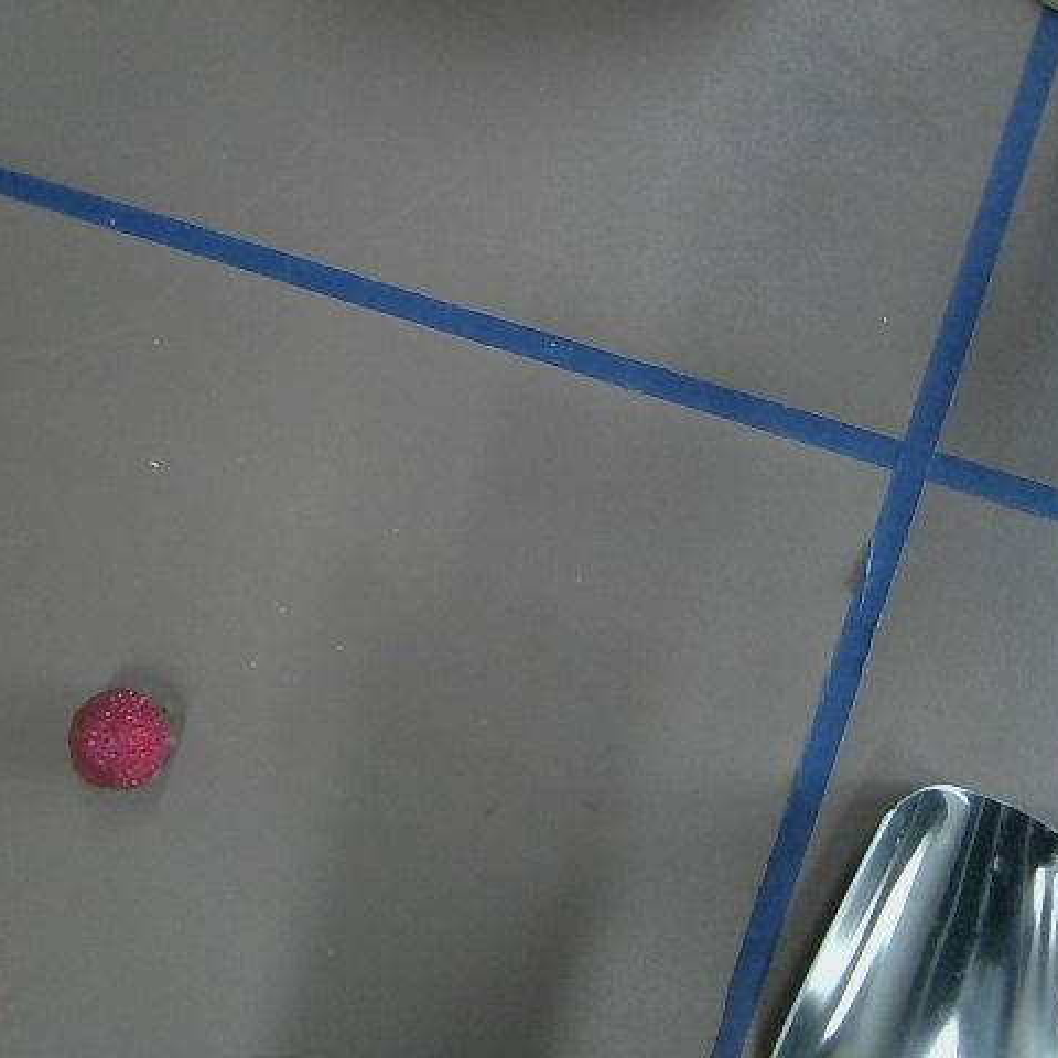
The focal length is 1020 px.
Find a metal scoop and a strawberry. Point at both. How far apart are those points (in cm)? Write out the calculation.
Metal scoop: at (964, 926), depth ~ 30.3 cm
Strawberry: at (122, 737), depth ~ 31.7 cm
Difference across the image ~ 26.1 cm
Depth difference = 31.7 - 30.3 = 1.4 cm
Distance = sqrt(difference across the image**2 + depth difference**2) = sqrt(26.1**2 + 1.4**2) = 26.1 cm
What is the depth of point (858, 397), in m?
0.331
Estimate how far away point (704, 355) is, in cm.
33.7
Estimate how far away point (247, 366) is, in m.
0.352
